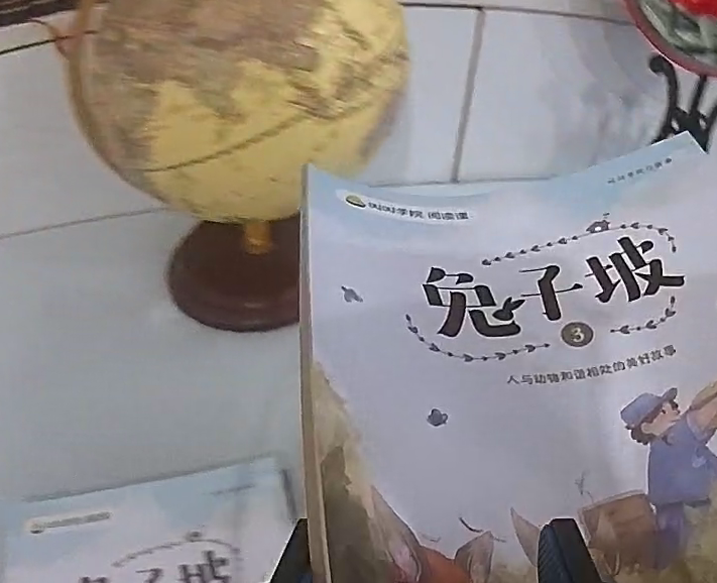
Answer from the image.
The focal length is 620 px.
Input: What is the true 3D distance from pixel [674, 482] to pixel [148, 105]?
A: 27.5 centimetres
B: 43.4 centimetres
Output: A: 27.5 centimetres
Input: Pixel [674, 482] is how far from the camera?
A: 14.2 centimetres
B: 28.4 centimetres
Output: A: 14.2 centimetres
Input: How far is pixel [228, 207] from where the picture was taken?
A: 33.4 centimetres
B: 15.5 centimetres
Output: A: 33.4 centimetres
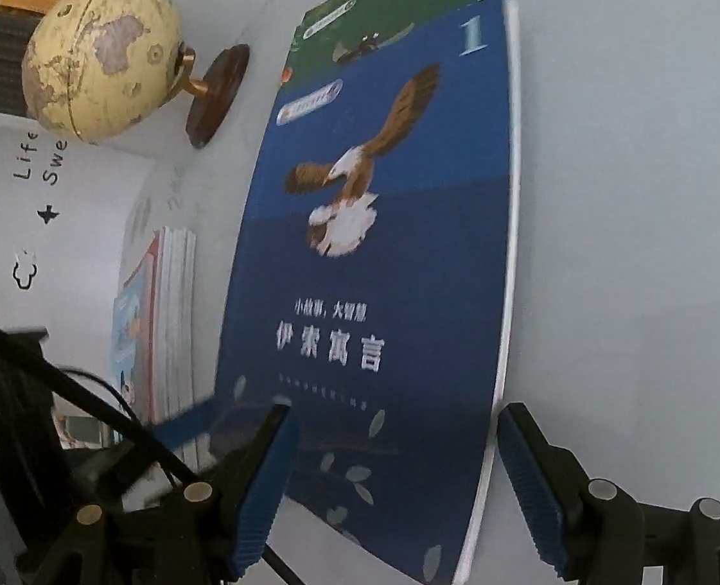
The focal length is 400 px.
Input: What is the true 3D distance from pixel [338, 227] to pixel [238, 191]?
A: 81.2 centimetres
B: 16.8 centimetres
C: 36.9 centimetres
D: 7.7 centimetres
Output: B: 16.8 centimetres
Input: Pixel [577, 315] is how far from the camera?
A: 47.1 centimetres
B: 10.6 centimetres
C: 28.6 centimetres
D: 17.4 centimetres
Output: B: 10.6 centimetres
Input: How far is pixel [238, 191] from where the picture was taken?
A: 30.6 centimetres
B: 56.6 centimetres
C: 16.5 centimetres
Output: A: 30.6 centimetres
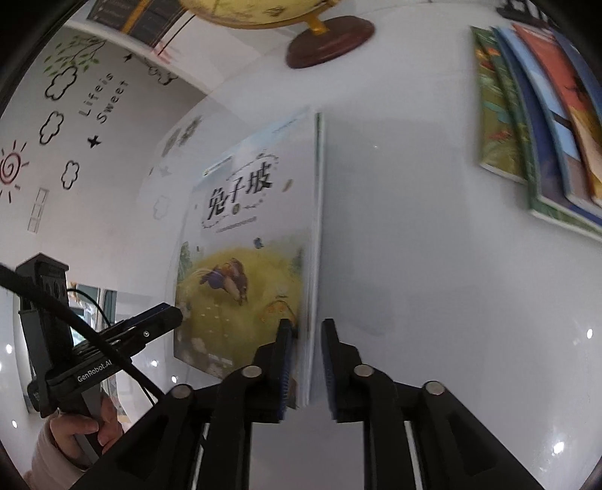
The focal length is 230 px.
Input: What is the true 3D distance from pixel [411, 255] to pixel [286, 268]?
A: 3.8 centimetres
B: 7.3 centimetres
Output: B: 7.3 centimetres
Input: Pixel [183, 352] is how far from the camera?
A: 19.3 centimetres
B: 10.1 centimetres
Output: A: 19.3 centimetres
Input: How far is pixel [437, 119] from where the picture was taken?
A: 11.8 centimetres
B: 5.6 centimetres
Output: A: 11.8 centimetres
